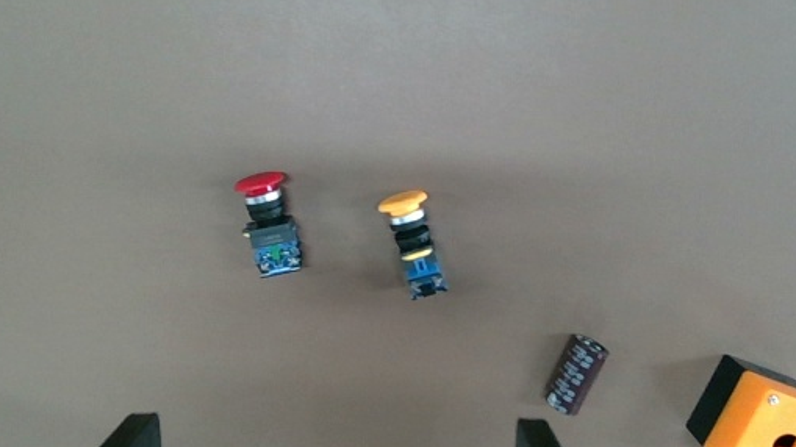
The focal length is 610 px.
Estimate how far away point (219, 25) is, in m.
0.462
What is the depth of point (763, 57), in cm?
46.2
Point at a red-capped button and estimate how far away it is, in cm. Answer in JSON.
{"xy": [260, 183], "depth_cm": 45.9}
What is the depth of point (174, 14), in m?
0.461
